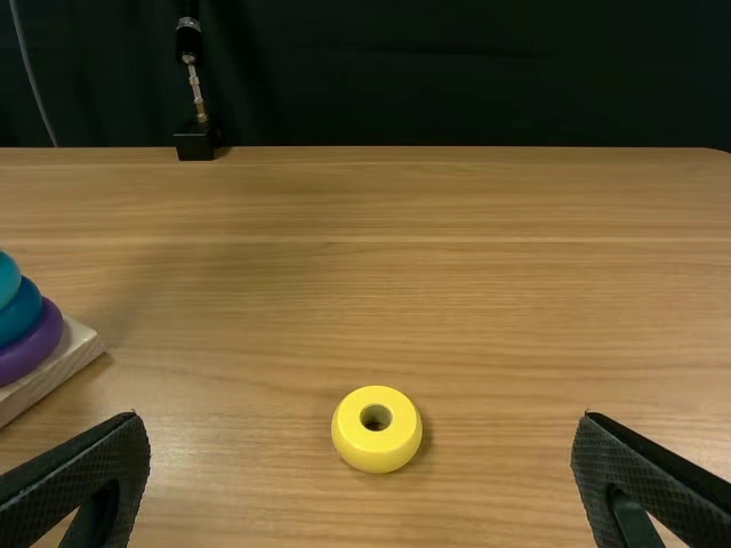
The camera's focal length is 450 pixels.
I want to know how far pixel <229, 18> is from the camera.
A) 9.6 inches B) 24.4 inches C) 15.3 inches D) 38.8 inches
B
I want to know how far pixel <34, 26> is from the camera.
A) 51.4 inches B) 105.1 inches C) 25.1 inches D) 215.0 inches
C
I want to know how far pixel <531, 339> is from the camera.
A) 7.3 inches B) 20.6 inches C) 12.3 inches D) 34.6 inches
C
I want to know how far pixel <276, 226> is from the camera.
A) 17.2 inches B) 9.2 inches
A
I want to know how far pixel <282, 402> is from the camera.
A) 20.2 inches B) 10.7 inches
B
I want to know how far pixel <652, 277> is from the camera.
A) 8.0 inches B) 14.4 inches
B
